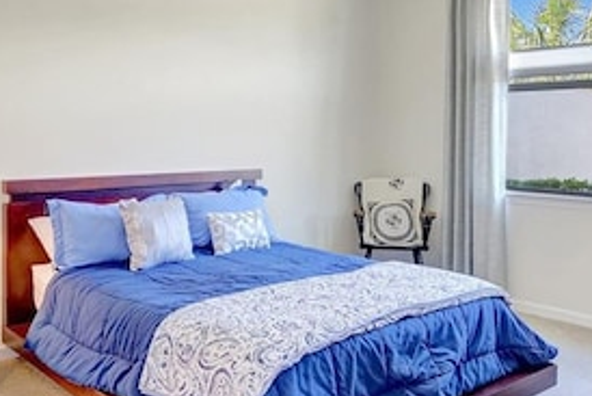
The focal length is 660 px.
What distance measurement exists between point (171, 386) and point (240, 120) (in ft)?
8.60

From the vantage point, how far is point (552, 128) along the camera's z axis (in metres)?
4.79

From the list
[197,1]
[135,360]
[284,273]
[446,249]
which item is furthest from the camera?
[446,249]

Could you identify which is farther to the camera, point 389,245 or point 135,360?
point 389,245

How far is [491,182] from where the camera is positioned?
193 inches

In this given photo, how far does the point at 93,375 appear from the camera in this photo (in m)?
2.95

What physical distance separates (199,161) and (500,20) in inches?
95.1

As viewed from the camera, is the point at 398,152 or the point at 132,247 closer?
the point at 132,247

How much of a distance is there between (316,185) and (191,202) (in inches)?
60.5

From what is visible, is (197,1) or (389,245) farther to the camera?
(389,245)

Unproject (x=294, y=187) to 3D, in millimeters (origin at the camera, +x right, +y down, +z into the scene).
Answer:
(-15, -103, 5235)

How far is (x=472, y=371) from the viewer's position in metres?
3.03

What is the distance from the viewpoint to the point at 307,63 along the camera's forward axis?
5224 millimetres

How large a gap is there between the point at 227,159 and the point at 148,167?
26.0 inches

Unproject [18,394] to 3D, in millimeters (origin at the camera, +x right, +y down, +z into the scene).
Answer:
(-1373, 952, 3361)

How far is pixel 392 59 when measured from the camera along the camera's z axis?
5.67m

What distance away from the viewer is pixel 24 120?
376 centimetres

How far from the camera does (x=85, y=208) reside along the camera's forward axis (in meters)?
3.66

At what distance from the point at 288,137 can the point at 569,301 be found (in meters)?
2.28

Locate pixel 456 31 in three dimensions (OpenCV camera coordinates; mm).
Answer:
(1237, -1293, 5038)

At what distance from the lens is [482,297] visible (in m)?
3.19

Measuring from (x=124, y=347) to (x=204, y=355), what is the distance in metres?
0.55

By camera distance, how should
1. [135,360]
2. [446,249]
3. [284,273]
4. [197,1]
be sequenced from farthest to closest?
[446,249] → [197,1] → [284,273] → [135,360]
